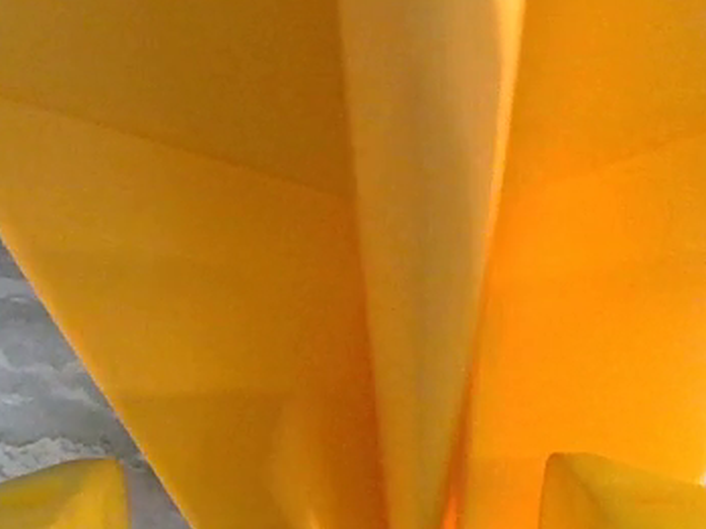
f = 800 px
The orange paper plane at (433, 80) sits 8.2 cm from the camera.
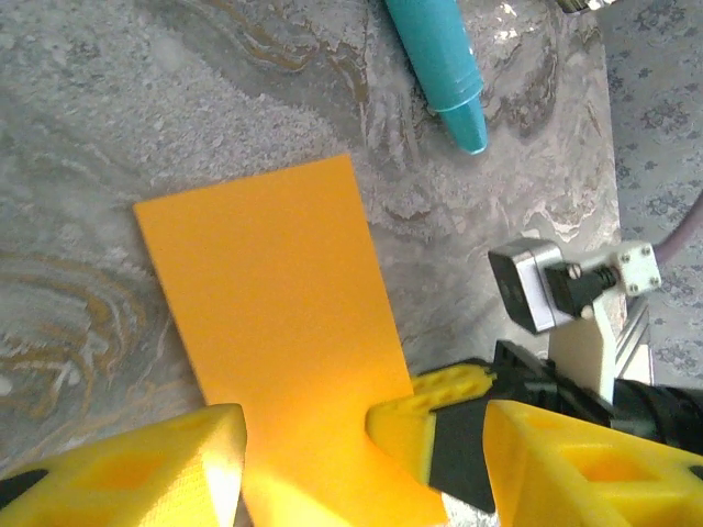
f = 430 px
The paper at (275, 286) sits 18.3 cm from the camera.
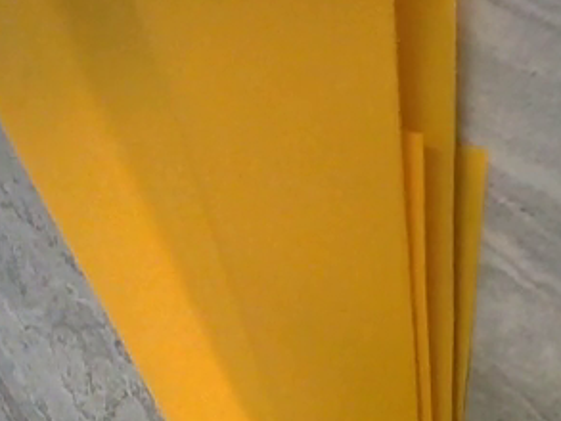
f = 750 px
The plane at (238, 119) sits 9.0 cm from the camera.
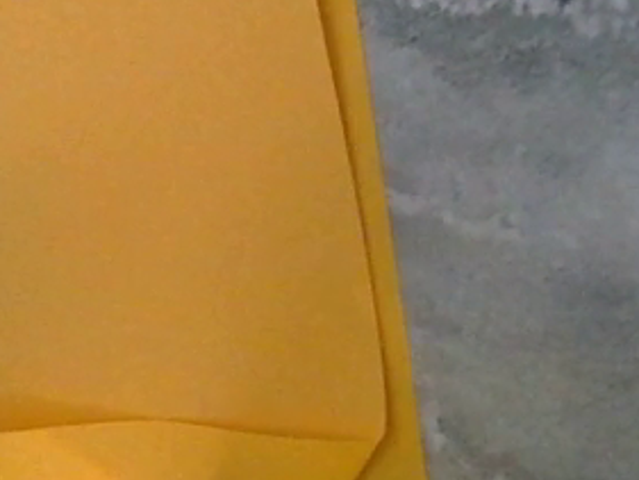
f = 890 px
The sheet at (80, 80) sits 9.7 cm from the camera.
